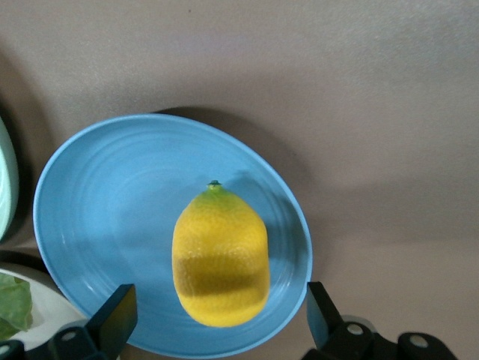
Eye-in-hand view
> With 0.07 m more along my pointing direction, would I still be short of the blue plate near (115,187)? (Y/N)
N
> hand lined up w/ the blue plate near (115,187) to within 0.04 m? (Y/N)
N
> Gripper vs the wrinkled green lettuce in the camera picture: move up or move down to point straight at it?
It has to go down to point at the wrinkled green lettuce.
> Figure out the distance from the fingertips to the lemon. (Unit: m) No need to be exact.
That's about 0.03 m.
> Project the fingertip-to-wrinkled green lettuce vector onto the approach axis: how long is it in m? No need to be exact.
The wrinkled green lettuce is 0.10 m ahead.
